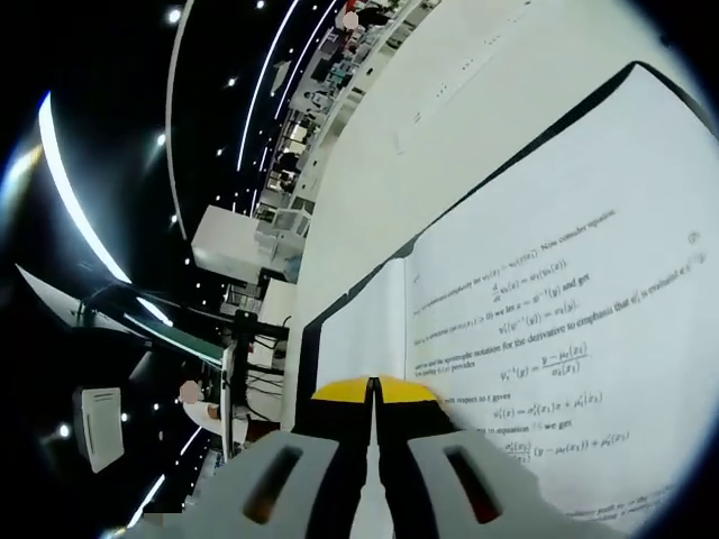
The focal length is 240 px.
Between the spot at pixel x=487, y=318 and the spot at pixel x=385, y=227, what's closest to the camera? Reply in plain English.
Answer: That's the spot at pixel x=487, y=318.
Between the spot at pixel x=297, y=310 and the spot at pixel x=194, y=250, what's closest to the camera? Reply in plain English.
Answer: That's the spot at pixel x=297, y=310.
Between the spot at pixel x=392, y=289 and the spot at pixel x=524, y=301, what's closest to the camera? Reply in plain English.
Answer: That's the spot at pixel x=524, y=301.
